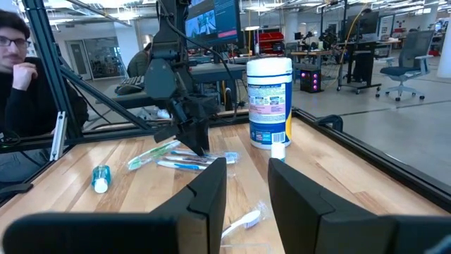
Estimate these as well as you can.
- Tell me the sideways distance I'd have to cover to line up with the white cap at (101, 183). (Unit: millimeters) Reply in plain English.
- It's 256 millimetres to the left.
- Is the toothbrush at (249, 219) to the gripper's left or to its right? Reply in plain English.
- Right, I think.
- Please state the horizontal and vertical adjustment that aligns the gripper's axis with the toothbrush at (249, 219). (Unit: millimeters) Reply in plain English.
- You'd move 24 millimetres to the right and 186 millimetres down.
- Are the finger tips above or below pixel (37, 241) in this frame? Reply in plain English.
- In the frame, the finger tips are above pixel (37, 241).
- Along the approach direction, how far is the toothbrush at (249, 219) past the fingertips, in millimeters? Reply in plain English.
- 168 millimetres.
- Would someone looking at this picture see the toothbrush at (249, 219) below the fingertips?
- Yes.
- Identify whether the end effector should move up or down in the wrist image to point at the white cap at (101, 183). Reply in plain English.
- Go down.
